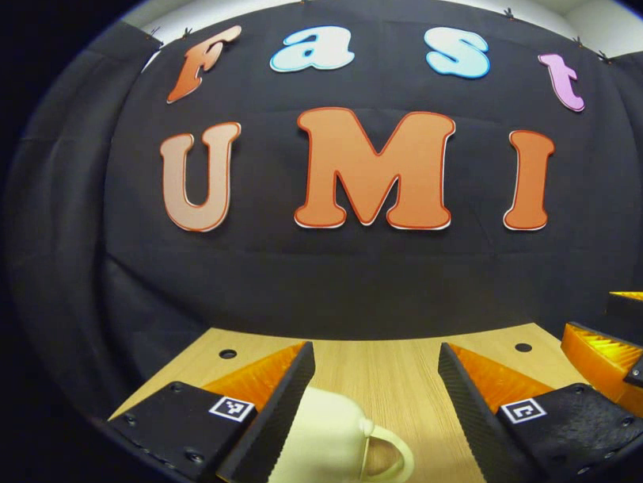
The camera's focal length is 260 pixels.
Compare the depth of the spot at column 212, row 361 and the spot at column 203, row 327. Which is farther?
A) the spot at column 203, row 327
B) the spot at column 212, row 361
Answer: A
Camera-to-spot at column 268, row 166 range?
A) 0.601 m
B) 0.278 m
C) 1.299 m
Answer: A
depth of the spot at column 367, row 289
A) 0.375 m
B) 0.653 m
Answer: B
